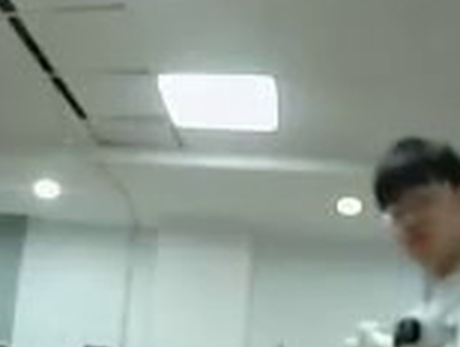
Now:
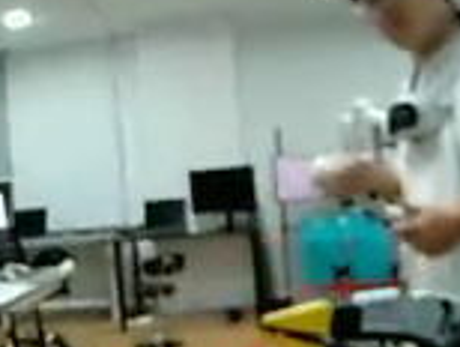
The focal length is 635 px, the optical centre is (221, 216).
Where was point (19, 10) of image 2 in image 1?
[50, 180]
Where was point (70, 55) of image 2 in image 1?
[91, 236]
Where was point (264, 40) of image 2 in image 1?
[281, 257]
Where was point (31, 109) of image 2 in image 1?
[42, 280]
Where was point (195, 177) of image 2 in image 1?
out of view
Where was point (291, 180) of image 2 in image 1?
out of view
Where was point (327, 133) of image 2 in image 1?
out of view
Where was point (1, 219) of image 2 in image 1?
out of view
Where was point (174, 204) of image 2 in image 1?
out of view
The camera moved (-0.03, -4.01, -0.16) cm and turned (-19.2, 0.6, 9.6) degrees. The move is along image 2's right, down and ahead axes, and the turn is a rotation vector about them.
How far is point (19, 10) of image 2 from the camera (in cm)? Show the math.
Match in image 1: (50, 180)
Lens distortion: too large to triangulate
Depth by eye ~ 430.5 cm
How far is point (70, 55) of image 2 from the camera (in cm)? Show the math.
Match in image 1: (91, 236)
Lens distortion: too large to triangulate
Depth by eye ~ 527.7 cm
